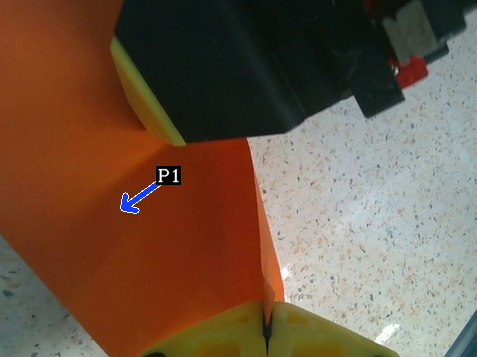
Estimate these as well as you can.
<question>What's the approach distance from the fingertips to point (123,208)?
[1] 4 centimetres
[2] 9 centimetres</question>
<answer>[1] 4 centimetres</answer>
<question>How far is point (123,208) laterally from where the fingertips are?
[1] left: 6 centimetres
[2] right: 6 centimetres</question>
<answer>[1] left: 6 centimetres</answer>
